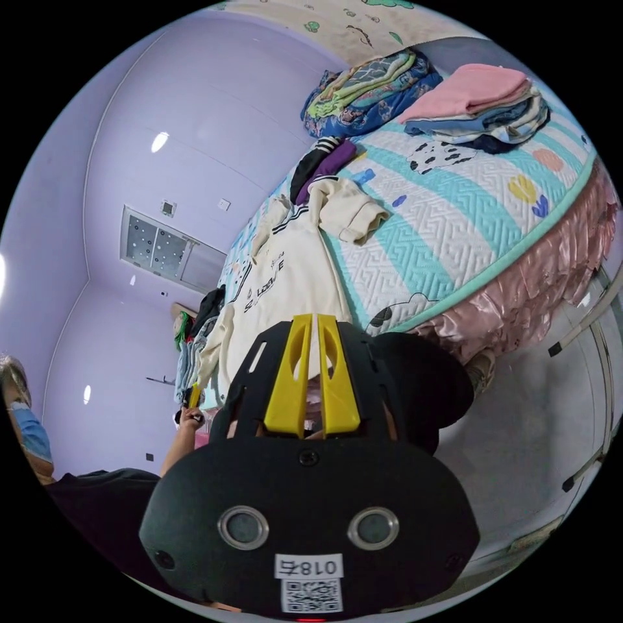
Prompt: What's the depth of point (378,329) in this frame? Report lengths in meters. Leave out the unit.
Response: 0.275

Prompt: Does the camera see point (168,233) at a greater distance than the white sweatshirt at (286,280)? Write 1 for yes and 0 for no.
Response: 1

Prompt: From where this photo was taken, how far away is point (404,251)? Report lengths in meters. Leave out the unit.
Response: 0.247

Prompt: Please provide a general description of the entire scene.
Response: A fisheye view shows a room with pale purple walls and a bed with a striped, quilted cover and a ruffled pink skirt. A cream long-sleeved top is spread out on the bed, with piles of folded fabric farther back. A black gripper occupies the foreground, and part of a person in dark clothing is visible at the lower left.

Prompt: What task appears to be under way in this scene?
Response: Folding or sorting clothes.

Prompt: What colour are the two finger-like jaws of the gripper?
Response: The jaws of the gripper are yellow.

